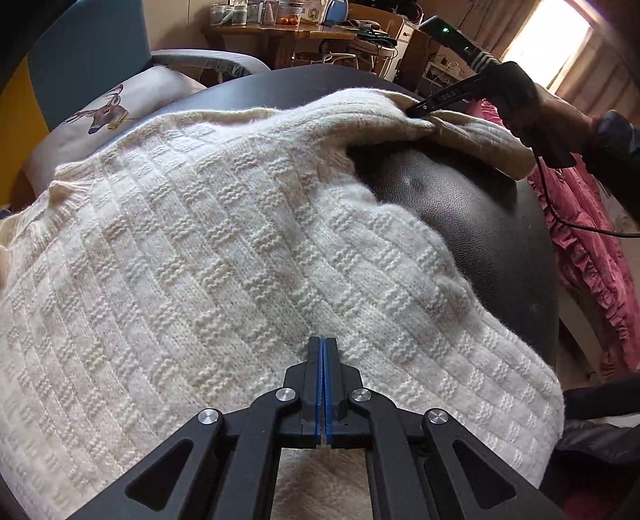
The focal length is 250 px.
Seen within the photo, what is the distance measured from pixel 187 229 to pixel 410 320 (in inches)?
5.46

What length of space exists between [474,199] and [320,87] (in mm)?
267

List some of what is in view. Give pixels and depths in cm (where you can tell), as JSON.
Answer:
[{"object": "wooden desk", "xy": [279, 36]}, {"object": "black cable", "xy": [582, 227]}, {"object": "cream knitted sweater", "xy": [199, 239], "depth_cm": 12.8}]

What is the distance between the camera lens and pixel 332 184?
6.61 inches

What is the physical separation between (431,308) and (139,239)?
0.183 meters

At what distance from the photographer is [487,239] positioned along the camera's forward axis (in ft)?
0.645

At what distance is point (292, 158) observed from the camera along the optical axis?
160mm

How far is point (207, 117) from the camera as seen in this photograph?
0.179 m

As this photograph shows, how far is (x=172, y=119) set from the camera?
0.162 metres

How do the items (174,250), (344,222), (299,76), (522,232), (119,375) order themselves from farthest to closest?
(299,76) → (522,232) → (344,222) → (174,250) → (119,375)

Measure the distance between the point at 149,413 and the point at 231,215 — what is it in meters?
0.120

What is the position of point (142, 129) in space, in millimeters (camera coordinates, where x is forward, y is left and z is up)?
(146, 160, 136)

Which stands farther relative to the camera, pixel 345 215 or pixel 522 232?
pixel 522 232

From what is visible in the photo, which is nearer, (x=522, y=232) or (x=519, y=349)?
(x=519, y=349)

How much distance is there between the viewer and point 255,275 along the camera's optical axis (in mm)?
126

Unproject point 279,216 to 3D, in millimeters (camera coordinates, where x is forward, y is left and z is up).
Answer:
(142, 24, 38)

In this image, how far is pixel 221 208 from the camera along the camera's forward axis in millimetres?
137

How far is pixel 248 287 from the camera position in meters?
0.123
